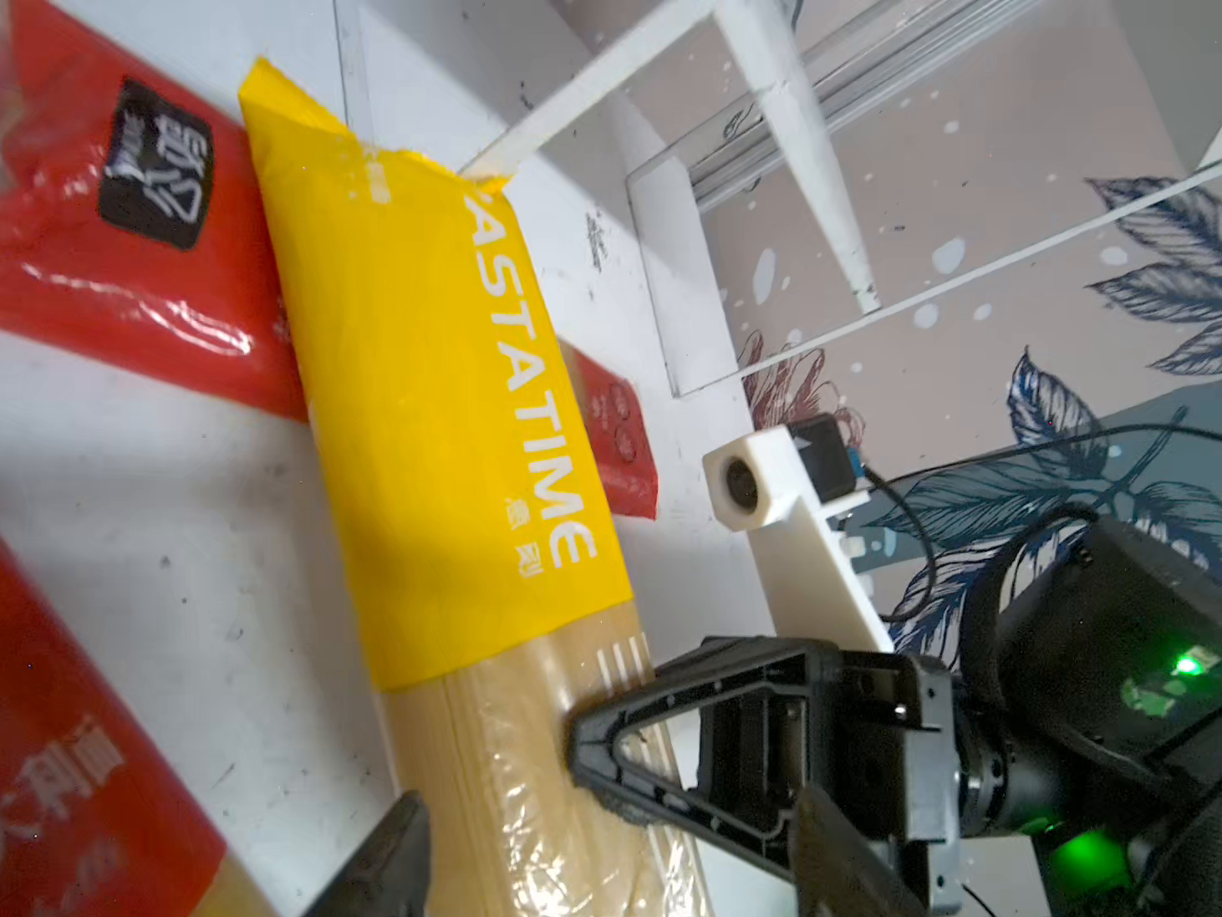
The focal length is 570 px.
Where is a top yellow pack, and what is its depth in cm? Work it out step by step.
Pixel: (457, 461)
Edge pixels: (366, 148), (506, 650)
Size in the image = √((506 − 366)² + (650 − 148)²) = 521 px
True size ≈ 14.0 cm
Depth = focal length × true size ÷ size in the image = 570 × 14.0 ÷ 521 = 15.3 cm
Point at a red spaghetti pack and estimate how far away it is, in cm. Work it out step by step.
Pixel: (118, 259)
Edge pixels: (88, 355), (175, 84)
Size in the image = √((175 − 88)² + (355 − 84)²) = 285 px
True size ≈ 7.3 cm
Depth = focal length × true size ÷ size in the image = 570 × 7.3 ÷ 285 = 14.6 cm
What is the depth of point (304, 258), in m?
0.154
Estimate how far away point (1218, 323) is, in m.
0.487
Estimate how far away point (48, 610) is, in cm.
11.8
